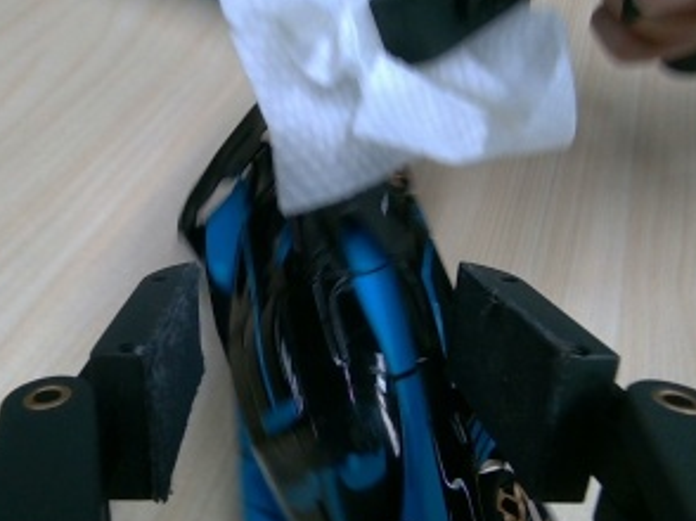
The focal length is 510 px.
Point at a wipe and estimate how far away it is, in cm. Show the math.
Pixel: (368, 112)
Edge pixels: (255, 99), (561, 23)
Span in the image = √((561 − 255)² + (99 − 23)²) = 315 px
Real span ≈ 7.6 cm
Depth = focal length × real span / span in the image = 510 × 7.6 / 315 = 12.3 cm
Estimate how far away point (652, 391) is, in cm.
6.5
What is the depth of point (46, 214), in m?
0.190
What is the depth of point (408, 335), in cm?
9.9
